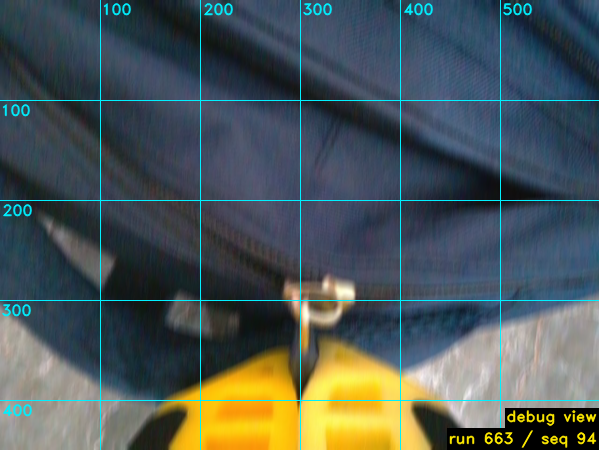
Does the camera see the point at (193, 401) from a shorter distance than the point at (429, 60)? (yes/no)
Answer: Yes.
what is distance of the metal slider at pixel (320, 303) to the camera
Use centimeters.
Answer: 7.7
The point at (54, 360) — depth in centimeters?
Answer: 12.2
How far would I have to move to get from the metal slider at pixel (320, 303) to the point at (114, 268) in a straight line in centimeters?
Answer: 8.6
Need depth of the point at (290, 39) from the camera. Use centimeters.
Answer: 9.5
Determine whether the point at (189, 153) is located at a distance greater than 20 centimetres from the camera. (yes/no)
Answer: No.
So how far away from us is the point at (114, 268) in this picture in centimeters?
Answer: 12.9
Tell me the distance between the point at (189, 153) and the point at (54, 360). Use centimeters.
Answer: 8.9
